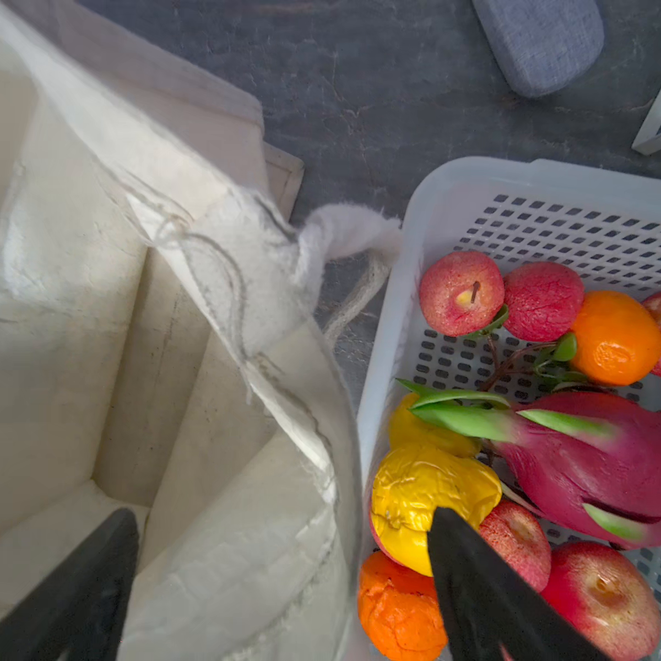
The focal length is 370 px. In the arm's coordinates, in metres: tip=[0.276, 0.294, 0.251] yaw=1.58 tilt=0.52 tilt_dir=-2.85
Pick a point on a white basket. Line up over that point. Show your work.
White basket: pixel (646, 235)
Going straight down, the gripper lands at: (320, 388)
Error right in the image ≈ 0.197 m
Error up in the image ≈ 0.100 m
Image right, in the arm's axes = (cos(yaw), sin(yaw)) = (cos(1.58), sin(1.58)) = (-0.009, 1.000)
Image up, in the arm's axes = (-sin(yaw), cos(yaw)) = (-1.000, -0.009)
Move = error right · image right + error up · image up = 0.197 · (-0.009, 1.000) + 0.100 · (-1.000, -0.009) = (-0.102, 0.196) m
New position = tip + move = (0.276, 0.294) + (-0.102, 0.196) = (0.174, 0.490) m
Distance to move = √((-0.102)² + 0.196²) = 0.221 m
Lined up to begin with (within 0.02 m)? 0.221 ≥ 0.02, so no
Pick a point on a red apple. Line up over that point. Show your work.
Red apple: pixel (462, 287)
Going straight down, the gripper lands at: (320, 388)
Error right in the image ≈ 0.099 m
Error up in the image ≈ 0.075 m
Image right, in the arm's axes = (cos(yaw), sin(yaw)) = (cos(1.58), sin(1.58)) = (-0.009, 1.000)
Image up, in the arm's axes = (-sin(yaw), cos(yaw)) = (-1.000, -0.009)
Move = error right · image right + error up · image up = 0.099 · (-0.009, 1.000) + 0.075 · (-1.000, -0.009) = (-0.076, 0.098) m
New position = tip + move = (0.276, 0.294) + (-0.076, 0.098) = (0.200, 0.392) m
Distance to move = √((-0.076)² + 0.098²) = 0.124 m
Lined up to begin with (within 0.02 m)? 0.124 ≥ 0.02, so no
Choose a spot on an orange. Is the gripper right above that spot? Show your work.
Orange: pixel (616, 331)
Going straight down, the gripper lands at: (320, 388)
Error right in the image ≈ 0.193 m
Error up in the image ≈ 0.046 m
Image right, in the arm's axes = (cos(yaw), sin(yaw)) = (cos(1.58), sin(1.58)) = (-0.009, 1.000)
Image up, in the arm's axes = (-sin(yaw), cos(yaw)) = (-1.000, -0.009)
Move = error right · image right + error up · image up = 0.193 · (-0.009, 1.000) + 0.046 · (-1.000, -0.009) = (-0.048, 0.193) m
New position = tip + move = (0.276, 0.294) + (-0.048, 0.193) = (0.228, 0.487) m
Distance to move = √((-0.048)² + 0.193²) = 0.199 m
Lined up (within 0.02 m)? 0.199 ≥ 0.02, so no
